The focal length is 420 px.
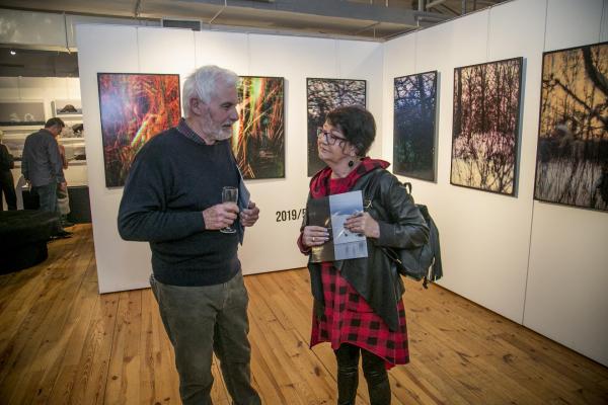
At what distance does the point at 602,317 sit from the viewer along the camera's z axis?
9.75 ft

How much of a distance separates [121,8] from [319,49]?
2.30 metres

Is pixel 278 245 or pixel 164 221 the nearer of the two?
pixel 164 221

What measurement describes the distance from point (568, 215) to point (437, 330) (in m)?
1.37

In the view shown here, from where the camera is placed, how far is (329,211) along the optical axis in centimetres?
189

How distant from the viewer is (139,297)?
4.43 metres

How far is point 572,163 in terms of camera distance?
3047 mm

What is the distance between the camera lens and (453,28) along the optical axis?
4148 mm

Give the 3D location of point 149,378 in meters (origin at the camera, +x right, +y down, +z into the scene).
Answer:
(-1.09, 1.24, 2.97)

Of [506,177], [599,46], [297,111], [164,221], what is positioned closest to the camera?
[164,221]

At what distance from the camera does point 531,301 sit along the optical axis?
138 inches

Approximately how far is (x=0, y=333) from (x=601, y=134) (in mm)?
4959

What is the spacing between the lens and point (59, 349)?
338 centimetres

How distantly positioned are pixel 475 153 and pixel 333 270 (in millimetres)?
2535

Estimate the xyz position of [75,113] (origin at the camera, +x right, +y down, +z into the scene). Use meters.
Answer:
(-4.56, -1.77, 8.43)

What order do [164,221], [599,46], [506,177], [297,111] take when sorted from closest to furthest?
[164,221] → [599,46] → [506,177] → [297,111]

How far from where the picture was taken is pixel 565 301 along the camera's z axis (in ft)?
10.6

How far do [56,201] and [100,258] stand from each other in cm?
294

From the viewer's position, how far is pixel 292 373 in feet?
9.86

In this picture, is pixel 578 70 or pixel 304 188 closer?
pixel 578 70

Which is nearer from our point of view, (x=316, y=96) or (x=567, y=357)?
(x=567, y=357)

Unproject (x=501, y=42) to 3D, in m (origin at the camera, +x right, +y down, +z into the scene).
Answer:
(1.70, -1.38, 3.64)

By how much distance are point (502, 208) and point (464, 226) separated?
503mm
